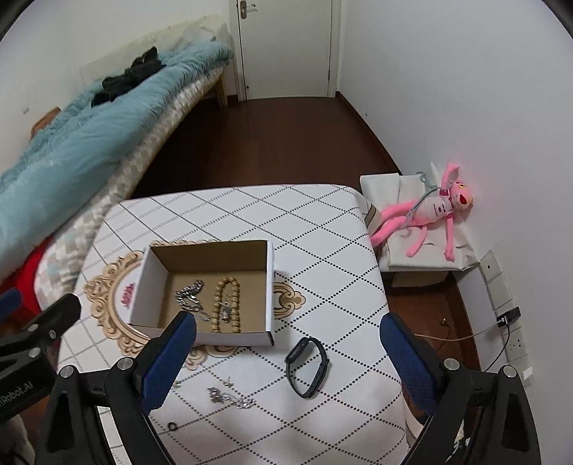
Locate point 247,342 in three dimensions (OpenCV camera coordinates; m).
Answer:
(-0.046, 0.129, 0.254)

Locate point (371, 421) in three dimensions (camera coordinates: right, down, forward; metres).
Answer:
(0.103, 0.227, 0.203)

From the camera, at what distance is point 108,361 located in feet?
0.79

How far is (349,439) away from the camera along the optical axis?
0.19 m

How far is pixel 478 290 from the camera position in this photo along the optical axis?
1.857 feet

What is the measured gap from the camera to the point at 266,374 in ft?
0.82

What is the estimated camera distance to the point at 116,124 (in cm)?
50.8

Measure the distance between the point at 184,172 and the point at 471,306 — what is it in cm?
150.8

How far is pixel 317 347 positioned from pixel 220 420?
155mm

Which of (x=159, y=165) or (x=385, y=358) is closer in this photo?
(x=385, y=358)

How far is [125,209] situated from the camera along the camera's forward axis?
447mm

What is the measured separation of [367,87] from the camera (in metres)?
1.31

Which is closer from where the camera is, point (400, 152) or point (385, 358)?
point (385, 358)

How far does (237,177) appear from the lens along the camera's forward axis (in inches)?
47.25

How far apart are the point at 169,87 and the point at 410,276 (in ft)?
4.08

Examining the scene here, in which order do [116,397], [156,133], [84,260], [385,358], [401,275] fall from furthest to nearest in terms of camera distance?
[156,133] > [401,275] > [84,260] > [385,358] > [116,397]

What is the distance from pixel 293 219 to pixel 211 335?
0.795 ft

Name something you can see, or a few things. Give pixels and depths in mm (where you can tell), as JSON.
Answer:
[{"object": "pink plush toy", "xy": [431, 214], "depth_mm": 672}, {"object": "silver chain bracelet", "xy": [190, 296]}, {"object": "open cardboard box", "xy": [146, 281], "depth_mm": 274}, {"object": "small black ring", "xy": [171, 426]}, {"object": "wooden bead bracelet", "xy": [226, 302]}, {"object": "black watch band", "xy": [308, 367]}]
